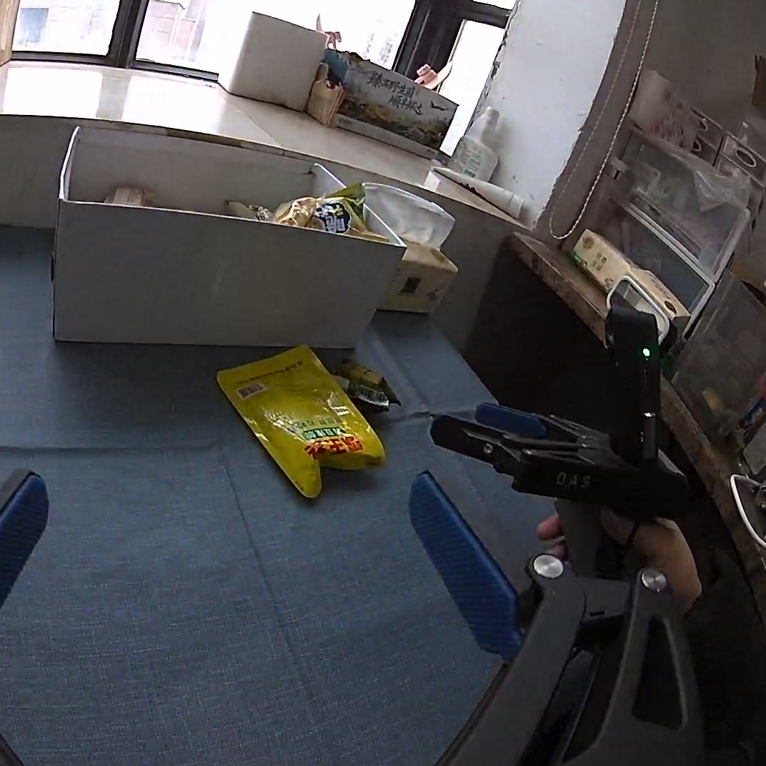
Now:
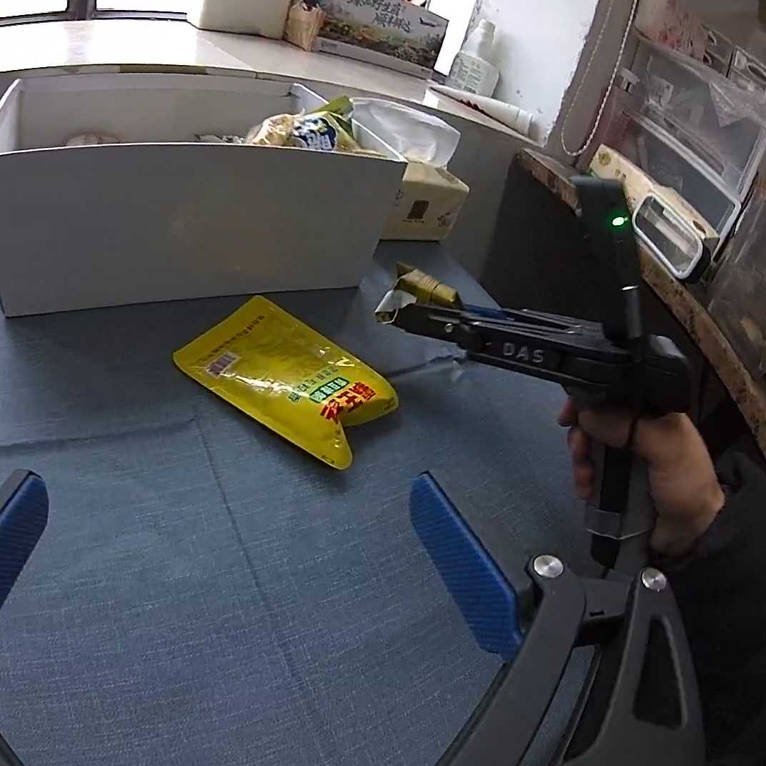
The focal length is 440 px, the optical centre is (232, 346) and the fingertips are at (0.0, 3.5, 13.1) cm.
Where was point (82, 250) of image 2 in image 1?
[134, 293]
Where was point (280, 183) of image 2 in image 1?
[301, 259]
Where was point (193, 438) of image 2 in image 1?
[215, 457]
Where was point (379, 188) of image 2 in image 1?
[380, 268]
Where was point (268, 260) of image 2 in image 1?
[284, 320]
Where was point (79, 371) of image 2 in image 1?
[122, 394]
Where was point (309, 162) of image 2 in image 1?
[326, 244]
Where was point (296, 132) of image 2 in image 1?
[317, 213]
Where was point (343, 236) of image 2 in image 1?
[347, 306]
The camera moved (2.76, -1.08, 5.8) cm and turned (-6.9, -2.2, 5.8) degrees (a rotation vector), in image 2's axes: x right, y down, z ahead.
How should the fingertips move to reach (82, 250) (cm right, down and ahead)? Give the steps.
In image 1: (134, 293)
Lens distortion: too large to triangulate
Estimated depth ≈ 26.1 cm
Right of the camera ≈ -9.4 cm
Down from the camera ≈ -6.0 cm
Offset = (right, down, depth) - fingertips = (-9.4, -6.0, 26.1) - (0.0, 3.5, 13.1) = (-9.4, -9.5, 13.0) cm
Between the fingers? no
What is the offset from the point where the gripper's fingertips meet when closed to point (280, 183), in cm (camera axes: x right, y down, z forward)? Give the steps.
In image 1: (301, 259)
Lens distortion: small
Without the rotation = (301, 259) rotated by (6.9, 2.2, -5.8) degrees = (309, 194)
Disparity in x = 309 - 280 = 29 px
Pixels from centre = 309 - 232 = 77 px
Depth = (focal length · move right - pixels from centre · move ahead) / disparity = (440 · 2.76 - 77 · 5.8) / 29 = (1214.4 - 446.6) / 29 = 767.8 / 29 = 26.5 cm
Right of the camera ≈ 3.0 cm
Down from the camera ≈ -10.4 cm
Offset = (right, down, depth) - fingertips = (3.0, -10.4, 26.5) - (0.0, 3.5, 13.1) = (3.0, -13.9, 13.4) cm
Between the fingers? no
